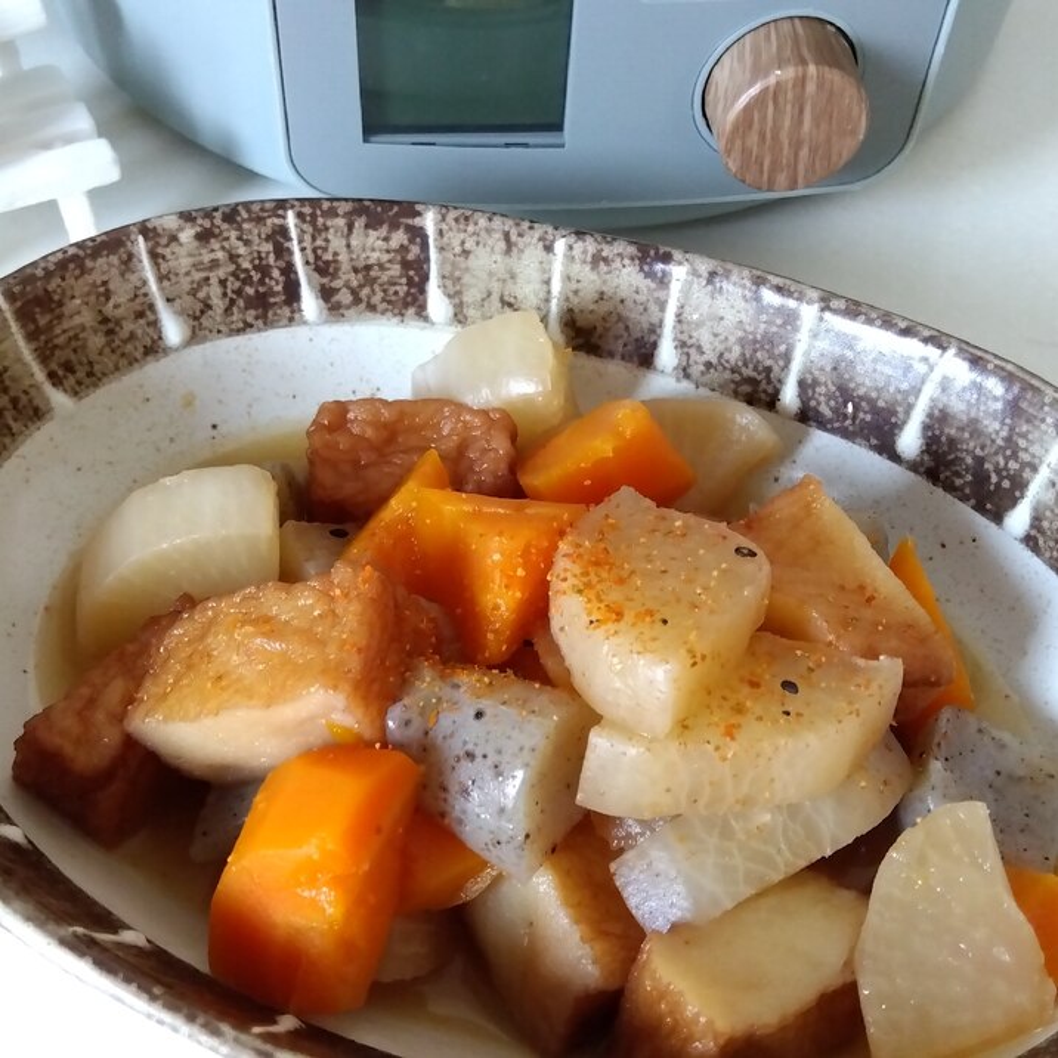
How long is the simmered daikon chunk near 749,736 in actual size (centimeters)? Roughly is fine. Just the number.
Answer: 5
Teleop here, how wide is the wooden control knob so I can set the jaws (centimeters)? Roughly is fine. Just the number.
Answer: 3
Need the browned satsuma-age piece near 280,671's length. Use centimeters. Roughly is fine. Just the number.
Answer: 5
